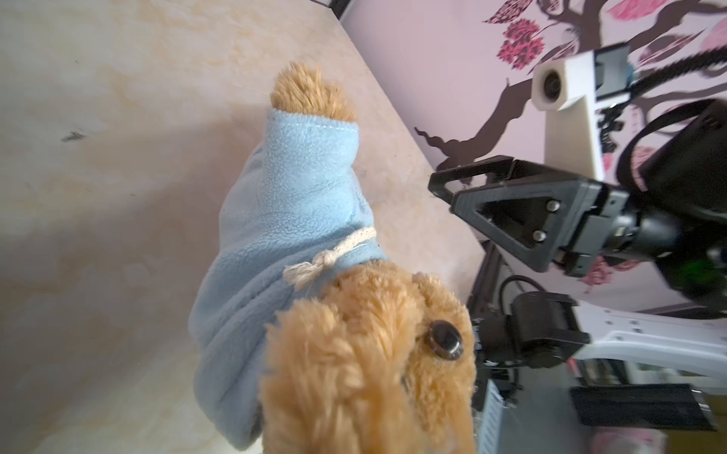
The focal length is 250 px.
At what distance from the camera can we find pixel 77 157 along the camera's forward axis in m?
0.201

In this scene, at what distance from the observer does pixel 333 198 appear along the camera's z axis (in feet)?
0.427

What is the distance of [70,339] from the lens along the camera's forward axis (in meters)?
0.162

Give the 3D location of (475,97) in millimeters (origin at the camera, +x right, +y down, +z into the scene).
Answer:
(259, -267, 609)

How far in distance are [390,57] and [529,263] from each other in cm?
66.6

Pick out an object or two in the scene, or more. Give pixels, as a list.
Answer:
- cream cord [330, 255]

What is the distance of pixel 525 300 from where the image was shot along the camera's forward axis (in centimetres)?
37.8

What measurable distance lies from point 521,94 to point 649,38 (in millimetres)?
196

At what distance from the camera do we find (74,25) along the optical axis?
24.1cm

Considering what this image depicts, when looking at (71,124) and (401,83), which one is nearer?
(71,124)

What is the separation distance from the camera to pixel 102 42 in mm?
251

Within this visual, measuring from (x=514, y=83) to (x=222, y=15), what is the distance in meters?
0.570

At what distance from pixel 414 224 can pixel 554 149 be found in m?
0.289

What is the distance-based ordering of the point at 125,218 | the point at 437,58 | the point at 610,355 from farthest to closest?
the point at 437,58 > the point at 610,355 > the point at 125,218

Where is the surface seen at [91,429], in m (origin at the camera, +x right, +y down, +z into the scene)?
(-0.166, 0.120, 0.153)

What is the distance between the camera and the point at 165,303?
19.9 centimetres

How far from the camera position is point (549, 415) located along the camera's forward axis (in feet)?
1.622

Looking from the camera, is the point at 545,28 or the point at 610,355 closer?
the point at 610,355
